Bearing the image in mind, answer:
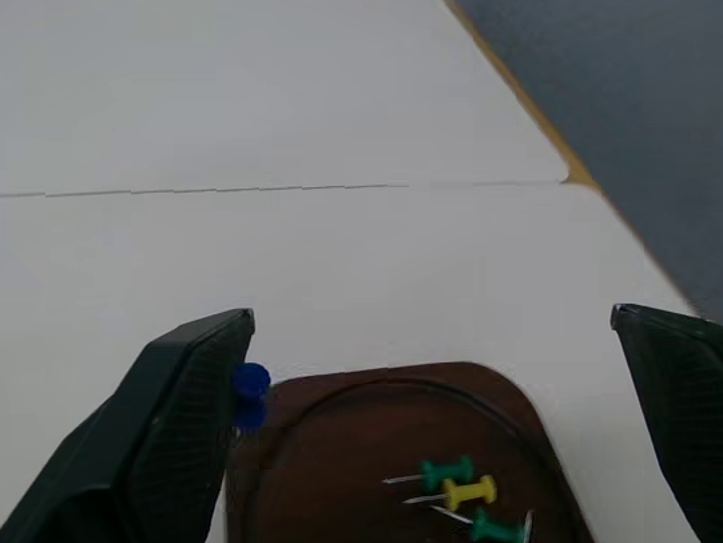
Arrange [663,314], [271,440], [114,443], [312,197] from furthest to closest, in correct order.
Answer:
[312,197] → [271,440] → [663,314] → [114,443]

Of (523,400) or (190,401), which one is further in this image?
(523,400)

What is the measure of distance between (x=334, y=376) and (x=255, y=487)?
0.043m

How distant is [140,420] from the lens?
6.3cm

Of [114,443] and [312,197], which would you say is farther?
[312,197]

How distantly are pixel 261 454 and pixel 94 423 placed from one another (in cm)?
10.0

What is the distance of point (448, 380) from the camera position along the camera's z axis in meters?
0.185

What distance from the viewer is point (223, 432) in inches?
3.30

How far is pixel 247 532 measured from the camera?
144mm

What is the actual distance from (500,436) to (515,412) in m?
0.011

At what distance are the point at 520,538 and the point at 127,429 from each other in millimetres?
127

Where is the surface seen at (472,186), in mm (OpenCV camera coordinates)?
(58, -44, 274)

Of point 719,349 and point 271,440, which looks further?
point 271,440

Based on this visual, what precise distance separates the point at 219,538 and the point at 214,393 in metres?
0.087

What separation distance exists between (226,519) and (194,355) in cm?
9.5

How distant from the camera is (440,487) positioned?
0.158 metres

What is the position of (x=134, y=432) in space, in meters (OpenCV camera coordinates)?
(-0.026, 0.019, 0.061)

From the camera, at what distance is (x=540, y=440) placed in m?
0.166

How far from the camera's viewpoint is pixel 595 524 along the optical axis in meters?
0.155

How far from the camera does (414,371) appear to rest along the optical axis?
0.612 ft

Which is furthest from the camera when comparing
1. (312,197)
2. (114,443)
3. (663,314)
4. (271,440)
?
(312,197)

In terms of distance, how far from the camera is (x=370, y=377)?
7.05 inches

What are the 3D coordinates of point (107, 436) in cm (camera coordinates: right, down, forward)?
(-2.9, 1.9, 6.2)
